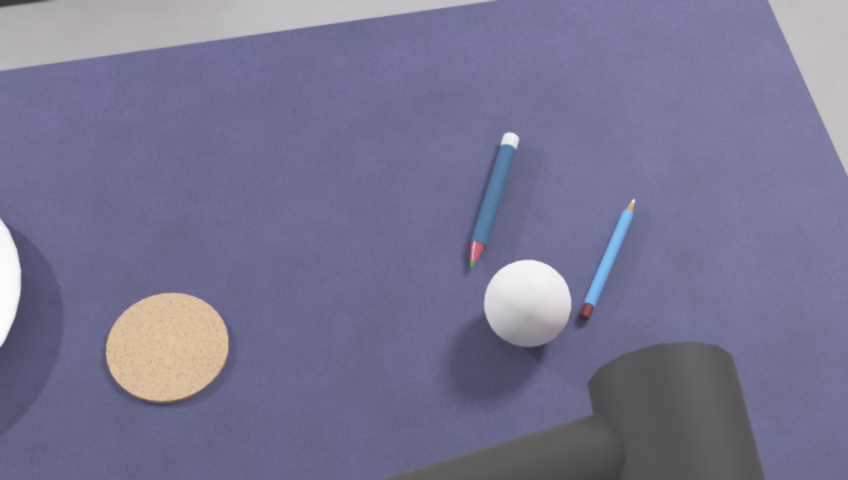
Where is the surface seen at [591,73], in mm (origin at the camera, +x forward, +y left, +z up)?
(1212, -150, 149)

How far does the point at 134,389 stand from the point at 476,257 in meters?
0.288

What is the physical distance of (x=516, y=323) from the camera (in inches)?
40.12

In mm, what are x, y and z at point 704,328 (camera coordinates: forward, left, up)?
(1079, -223, -70)

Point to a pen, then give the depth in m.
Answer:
[606,263], 1.097 m

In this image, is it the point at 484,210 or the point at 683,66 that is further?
the point at 683,66

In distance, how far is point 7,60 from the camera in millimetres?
2392

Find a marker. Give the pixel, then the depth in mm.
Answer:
(493, 196), 1123 mm

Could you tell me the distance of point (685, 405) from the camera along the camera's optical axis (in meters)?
0.702

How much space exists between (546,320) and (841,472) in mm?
249

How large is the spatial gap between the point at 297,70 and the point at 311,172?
0.111 metres

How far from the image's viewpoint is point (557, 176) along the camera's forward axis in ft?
3.780

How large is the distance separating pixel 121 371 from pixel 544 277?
33.1 centimetres

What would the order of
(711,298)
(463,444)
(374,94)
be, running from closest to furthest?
(463,444) → (711,298) → (374,94)

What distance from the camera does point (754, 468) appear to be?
0.699 metres

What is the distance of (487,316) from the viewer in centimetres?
104.2

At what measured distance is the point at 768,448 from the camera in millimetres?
1026

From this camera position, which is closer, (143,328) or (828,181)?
(143,328)

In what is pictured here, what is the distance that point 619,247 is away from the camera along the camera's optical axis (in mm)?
1110
